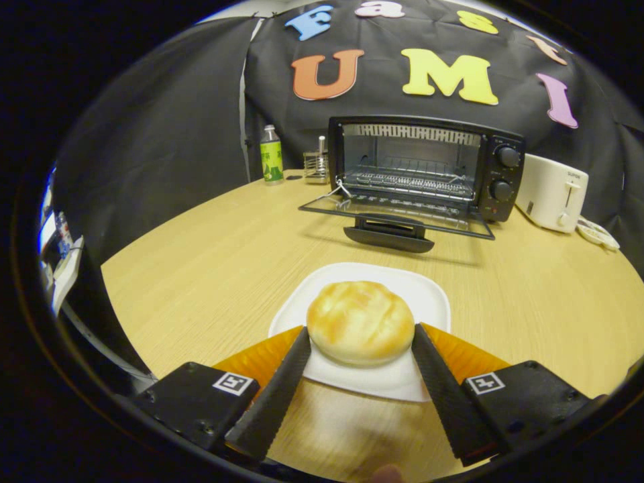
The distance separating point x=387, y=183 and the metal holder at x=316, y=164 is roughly 226 mm.
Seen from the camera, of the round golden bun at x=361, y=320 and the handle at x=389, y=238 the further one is the handle.
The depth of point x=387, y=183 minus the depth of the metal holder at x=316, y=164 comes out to -135 mm.
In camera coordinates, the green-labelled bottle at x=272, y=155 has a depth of 559 mm.
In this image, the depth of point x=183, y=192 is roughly 742 mm.
